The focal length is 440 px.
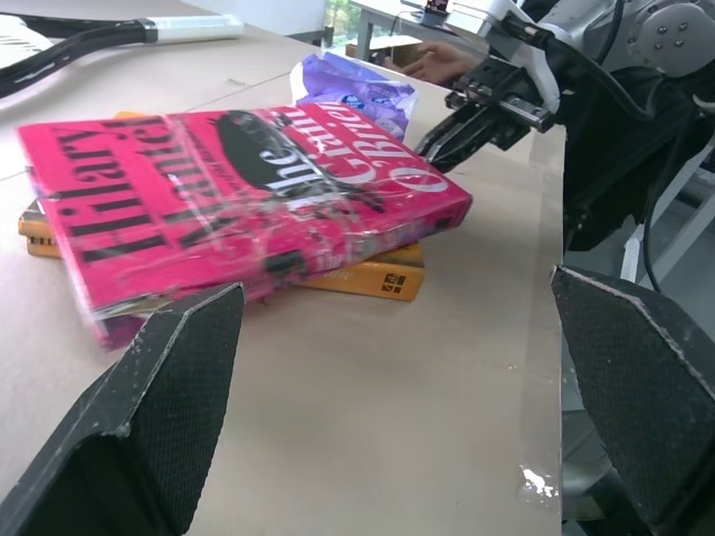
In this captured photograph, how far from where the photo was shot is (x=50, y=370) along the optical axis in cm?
18.1

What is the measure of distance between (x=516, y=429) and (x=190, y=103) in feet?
1.35

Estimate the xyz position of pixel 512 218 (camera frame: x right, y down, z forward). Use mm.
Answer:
(135, -46, 387)

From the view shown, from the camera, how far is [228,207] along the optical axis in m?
0.23

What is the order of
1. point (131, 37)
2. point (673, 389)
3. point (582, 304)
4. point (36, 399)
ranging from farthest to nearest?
1. point (131, 37)
2. point (36, 399)
3. point (582, 304)
4. point (673, 389)

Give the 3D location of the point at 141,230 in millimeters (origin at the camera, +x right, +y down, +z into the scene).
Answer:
(-99, -18, 200)

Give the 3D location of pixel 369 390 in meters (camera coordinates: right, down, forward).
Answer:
(0.005, 0.058, 0.214)

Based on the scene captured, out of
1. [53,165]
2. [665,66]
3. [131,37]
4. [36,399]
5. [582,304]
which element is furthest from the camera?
[131,37]

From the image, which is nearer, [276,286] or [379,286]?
[276,286]

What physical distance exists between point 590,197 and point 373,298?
0.67 metres

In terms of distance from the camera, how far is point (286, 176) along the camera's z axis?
261 mm

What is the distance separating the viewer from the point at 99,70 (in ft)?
1.46

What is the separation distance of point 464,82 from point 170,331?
328 mm

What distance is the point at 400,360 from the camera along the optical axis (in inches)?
9.19

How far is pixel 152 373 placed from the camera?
6.2 centimetres

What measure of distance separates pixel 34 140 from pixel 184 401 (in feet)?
0.78

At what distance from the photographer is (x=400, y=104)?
0.43 m

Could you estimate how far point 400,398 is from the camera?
215 mm

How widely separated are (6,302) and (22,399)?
5.8cm

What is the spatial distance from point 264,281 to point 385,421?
0.09m

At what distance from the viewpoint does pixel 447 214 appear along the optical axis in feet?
0.93

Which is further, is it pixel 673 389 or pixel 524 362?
pixel 524 362

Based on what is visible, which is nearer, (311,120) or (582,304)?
(582,304)
